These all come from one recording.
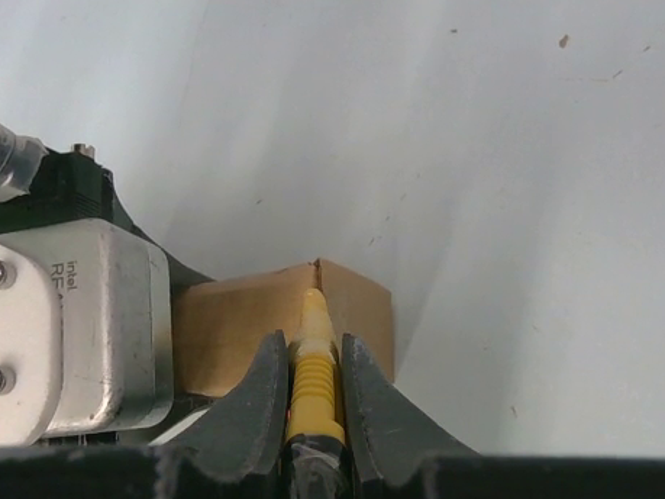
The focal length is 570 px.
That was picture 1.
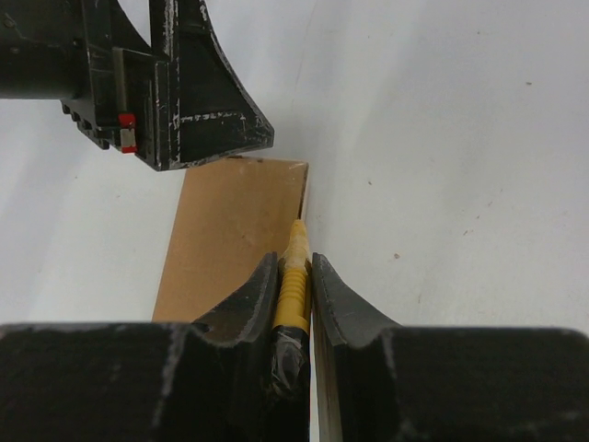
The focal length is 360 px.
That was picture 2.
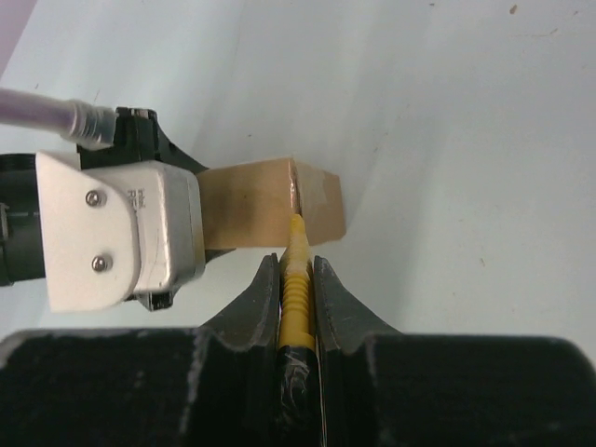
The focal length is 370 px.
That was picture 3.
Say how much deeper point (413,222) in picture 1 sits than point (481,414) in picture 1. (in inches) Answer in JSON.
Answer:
{"value_in": 1.9}
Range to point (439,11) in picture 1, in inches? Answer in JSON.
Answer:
{"value_in": 14.3}
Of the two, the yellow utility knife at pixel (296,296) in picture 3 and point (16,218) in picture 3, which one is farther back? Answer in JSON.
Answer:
{"value": "point (16,218) in picture 3"}
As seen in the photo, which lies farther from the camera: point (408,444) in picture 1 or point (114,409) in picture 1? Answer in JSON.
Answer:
{"value": "point (114,409) in picture 1"}
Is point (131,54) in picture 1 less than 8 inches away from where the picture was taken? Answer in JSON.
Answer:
{"value": false}
